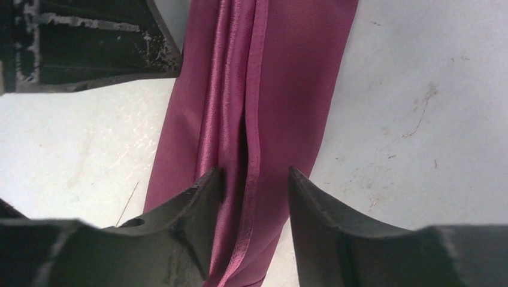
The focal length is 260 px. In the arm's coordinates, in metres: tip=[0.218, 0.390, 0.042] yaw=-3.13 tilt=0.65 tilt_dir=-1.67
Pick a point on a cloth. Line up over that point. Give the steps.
Cloth: at (245, 119)
Where the gripper would land: (253, 172)
Error right in the picture ~ -0.004 m
Error up in the picture ~ 0.030 m
Picture right, in the arm's axes = (cos(yaw), sin(yaw)) = (cos(-3.13), sin(-3.13)) = (-1.000, -0.012)
Picture up, in the arm's axes = (-sin(yaw), cos(yaw)) = (0.012, -1.000)
Move = error right * picture right + error up * picture up = -0.004 * (-1.000, -0.012) + 0.030 * (0.012, -1.000) = (0.004, -0.030) m
New position = tip + move = (0.218, 0.390) + (0.004, -0.030) = (0.222, 0.360) m
Distance to move = sqrt(0.004**2 + (-0.030)**2) = 0.030 m
Lined up to begin with (within 0.02 m)? 0.030 >= 0.02, so no
